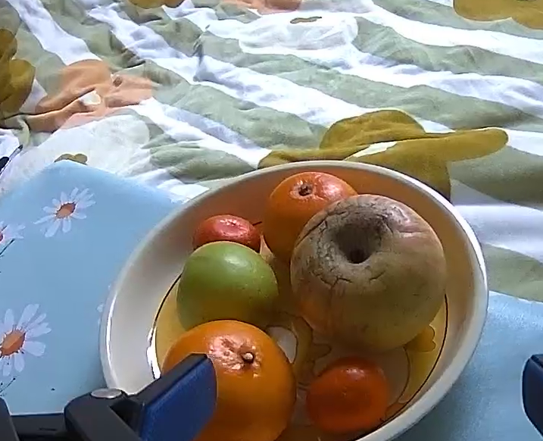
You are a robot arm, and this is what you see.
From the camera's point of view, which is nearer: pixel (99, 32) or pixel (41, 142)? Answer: Pixel (41, 142), I think.
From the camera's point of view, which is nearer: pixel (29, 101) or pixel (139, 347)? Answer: Pixel (139, 347), I think.
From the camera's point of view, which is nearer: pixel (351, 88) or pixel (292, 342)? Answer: Pixel (292, 342), I think.
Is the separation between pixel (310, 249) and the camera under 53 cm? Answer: yes
